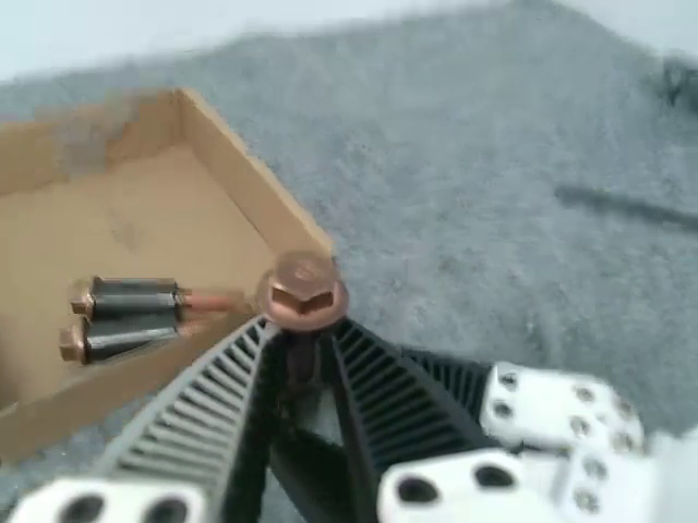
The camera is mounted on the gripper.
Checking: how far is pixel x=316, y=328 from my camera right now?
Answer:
123 mm
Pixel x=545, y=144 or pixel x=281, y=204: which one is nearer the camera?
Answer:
pixel x=281, y=204
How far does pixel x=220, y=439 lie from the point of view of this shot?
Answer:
89 mm
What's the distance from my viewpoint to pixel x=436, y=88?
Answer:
431 mm
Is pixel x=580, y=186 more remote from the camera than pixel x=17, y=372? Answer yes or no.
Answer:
yes
